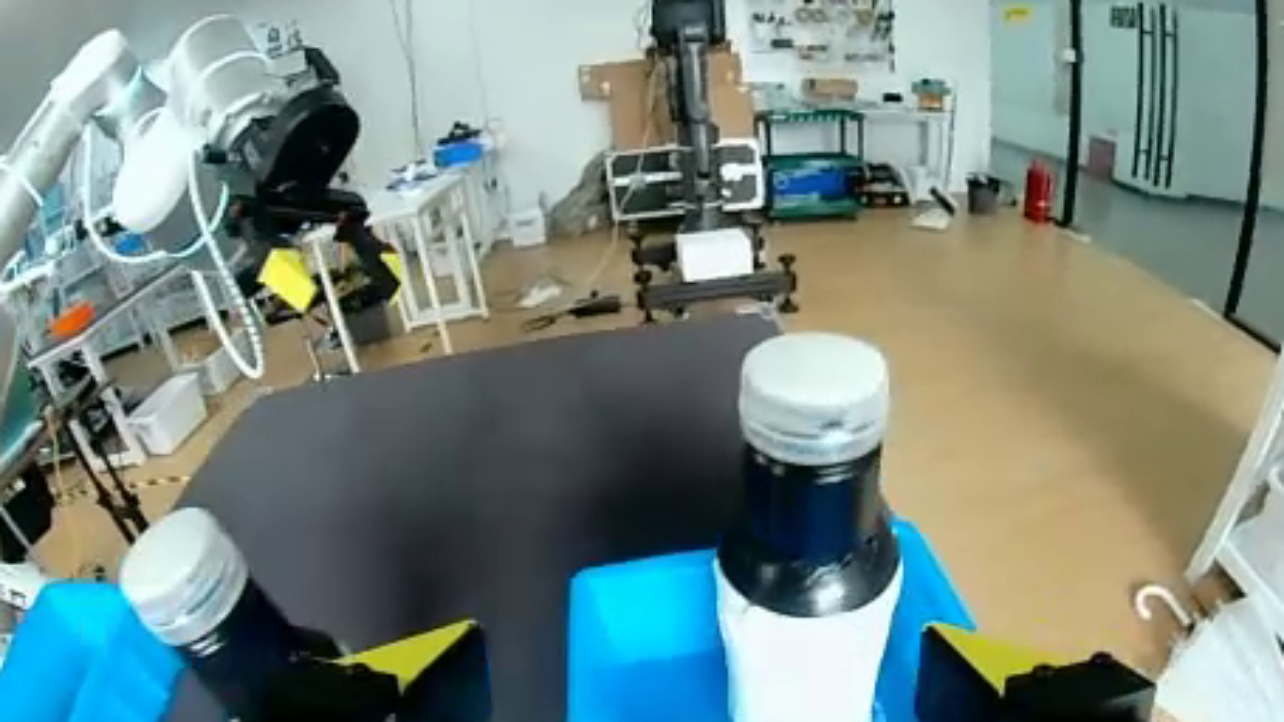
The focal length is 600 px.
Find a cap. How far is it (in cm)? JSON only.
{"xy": [814, 387], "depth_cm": 14.8}
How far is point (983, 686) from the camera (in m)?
0.079
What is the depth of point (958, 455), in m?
1.675
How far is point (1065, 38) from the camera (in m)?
2.921
